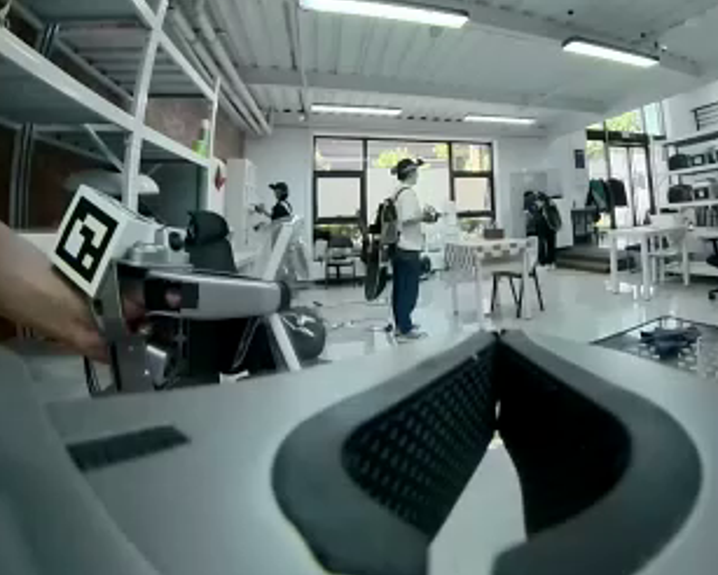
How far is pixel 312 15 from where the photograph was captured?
8.999 ft

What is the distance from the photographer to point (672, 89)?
9.679ft

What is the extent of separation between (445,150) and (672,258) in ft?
12.014

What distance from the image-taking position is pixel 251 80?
408.2cm

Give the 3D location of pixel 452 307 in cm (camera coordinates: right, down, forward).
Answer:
(105.1, 25.9, 415.5)

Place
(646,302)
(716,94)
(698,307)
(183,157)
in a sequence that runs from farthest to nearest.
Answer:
(716,94), (646,302), (698,307), (183,157)

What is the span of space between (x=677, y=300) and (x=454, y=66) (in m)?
3.741

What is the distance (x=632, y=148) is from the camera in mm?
4090

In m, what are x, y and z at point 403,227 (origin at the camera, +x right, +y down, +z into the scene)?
(0.378, -0.518, 3.182)

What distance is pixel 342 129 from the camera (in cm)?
520.0

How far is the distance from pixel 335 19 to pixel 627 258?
4.994 m

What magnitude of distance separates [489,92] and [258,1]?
3.190 m

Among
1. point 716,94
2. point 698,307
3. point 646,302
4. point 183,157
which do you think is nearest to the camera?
point 183,157

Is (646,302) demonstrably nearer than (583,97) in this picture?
Yes

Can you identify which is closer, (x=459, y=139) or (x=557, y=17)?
(x=557, y=17)

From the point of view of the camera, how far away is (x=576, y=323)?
2.914 m

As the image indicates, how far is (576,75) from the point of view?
3.285 metres

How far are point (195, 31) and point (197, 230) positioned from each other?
1800 millimetres

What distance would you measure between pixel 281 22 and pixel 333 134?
7.780 feet

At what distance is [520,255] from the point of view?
10.308ft

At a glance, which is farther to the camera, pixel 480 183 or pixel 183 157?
pixel 480 183

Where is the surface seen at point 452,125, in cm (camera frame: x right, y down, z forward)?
(130.7, -242.8, 487.5)

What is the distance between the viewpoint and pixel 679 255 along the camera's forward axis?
3.241 metres
